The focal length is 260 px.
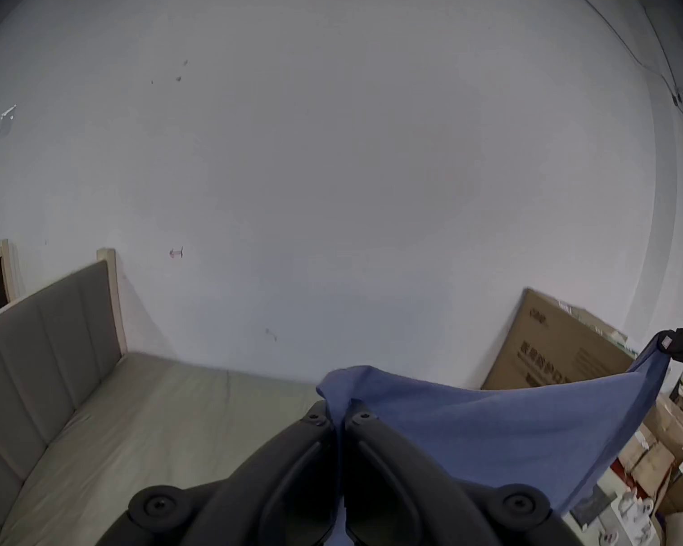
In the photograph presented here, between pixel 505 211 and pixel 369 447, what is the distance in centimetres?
93.3

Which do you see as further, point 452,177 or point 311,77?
point 452,177

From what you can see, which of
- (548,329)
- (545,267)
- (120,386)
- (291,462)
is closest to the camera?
(291,462)

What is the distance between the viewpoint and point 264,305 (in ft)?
2.484

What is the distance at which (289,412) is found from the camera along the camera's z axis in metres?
0.678

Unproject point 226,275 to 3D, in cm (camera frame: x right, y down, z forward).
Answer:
(-34.6, 0.3, 72.0)

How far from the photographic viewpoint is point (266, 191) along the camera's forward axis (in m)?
0.673

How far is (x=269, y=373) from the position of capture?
32.26 inches

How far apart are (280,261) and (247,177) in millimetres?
260

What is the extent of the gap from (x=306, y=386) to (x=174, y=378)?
45.6 centimetres

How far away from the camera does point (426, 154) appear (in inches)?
27.12

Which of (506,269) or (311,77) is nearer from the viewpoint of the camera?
(311,77)

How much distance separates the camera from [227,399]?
66.2 cm

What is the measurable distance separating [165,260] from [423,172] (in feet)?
2.735

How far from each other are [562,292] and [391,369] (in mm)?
874

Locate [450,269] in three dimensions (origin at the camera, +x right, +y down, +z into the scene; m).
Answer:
(0.357, -0.017, 0.795)

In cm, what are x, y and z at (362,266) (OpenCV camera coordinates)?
(6.1, -2.1, 75.9)

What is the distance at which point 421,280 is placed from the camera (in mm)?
792

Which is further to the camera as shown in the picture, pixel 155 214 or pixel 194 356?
pixel 194 356

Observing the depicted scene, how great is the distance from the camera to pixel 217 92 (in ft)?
1.866

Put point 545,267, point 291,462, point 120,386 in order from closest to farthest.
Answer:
1. point 291,462
2. point 120,386
3. point 545,267

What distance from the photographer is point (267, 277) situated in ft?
2.418

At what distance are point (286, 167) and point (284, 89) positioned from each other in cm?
23.5
